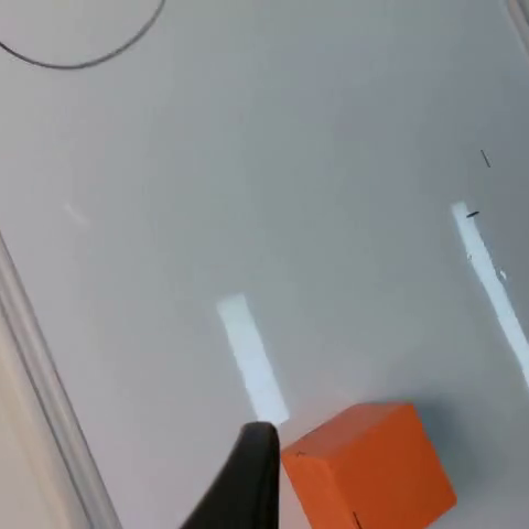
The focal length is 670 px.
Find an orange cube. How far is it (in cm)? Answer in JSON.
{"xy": [365, 471], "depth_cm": 28.0}
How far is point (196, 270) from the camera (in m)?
0.326
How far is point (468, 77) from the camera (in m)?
0.436
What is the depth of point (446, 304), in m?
0.382
